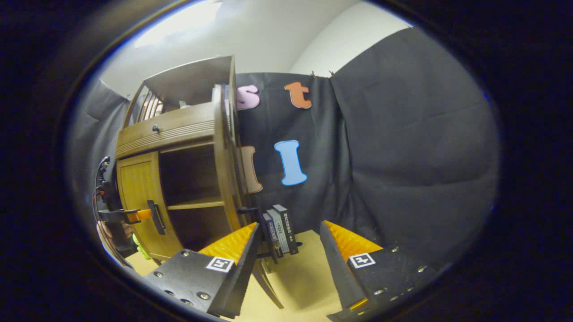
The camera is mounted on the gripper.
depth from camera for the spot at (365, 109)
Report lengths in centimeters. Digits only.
81.1

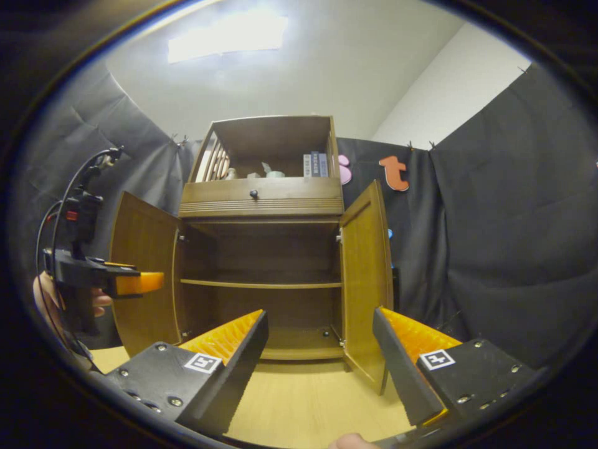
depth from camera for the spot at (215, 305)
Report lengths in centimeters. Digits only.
77.5

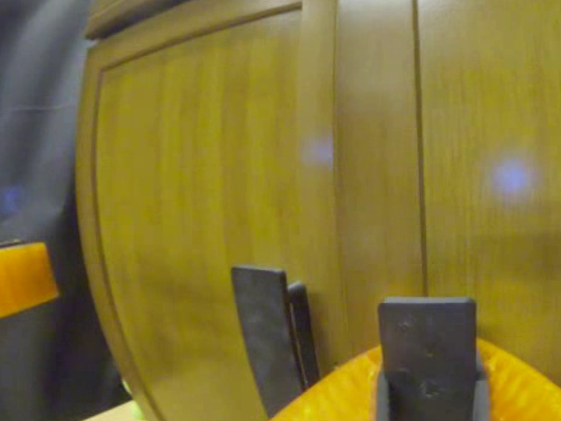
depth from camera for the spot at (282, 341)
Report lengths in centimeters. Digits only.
16.2

